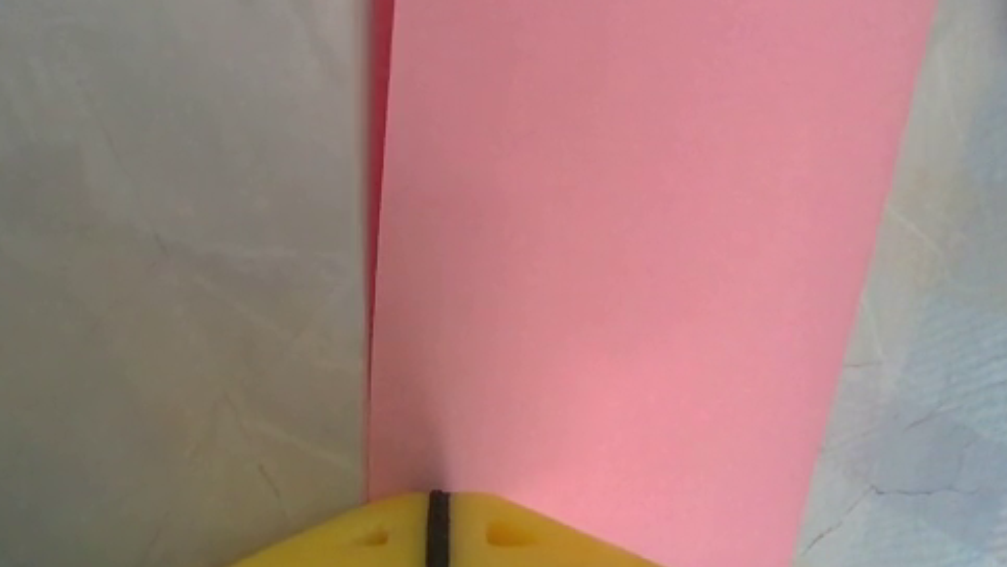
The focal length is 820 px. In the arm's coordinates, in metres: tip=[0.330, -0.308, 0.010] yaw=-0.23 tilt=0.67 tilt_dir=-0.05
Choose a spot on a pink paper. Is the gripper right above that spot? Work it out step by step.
Pink paper: at (647, 94)
Where the gripper would land: (427, 529)
Offset right in the picture ≈ 0.027 m
Offset up in the picture ≈ 0.047 m
Picture right, in the arm's axes = (cos(yaw), sin(yaw)) = (cos(-0.23), sin(-0.23)) = (0.974, -0.228)
Picture up, in the arm's axes = (-sin(yaw), cos(yaw)) = (0.228, 0.974)
Move = offset right · picture right + offset up · picture up = 0.027 · (0.974, -0.228) + 0.047 · (0.228, 0.974) = (0.037, 0.040) m
Goal = tip + move = (0.330, -0.308) + (0.037, 0.040) = (0.367, -0.268) m
Length of the move = √(0.037² + 0.040²) = 0.054 m
Lined up (within 0.02 m)? 0.054 ≥ 0.02, so no
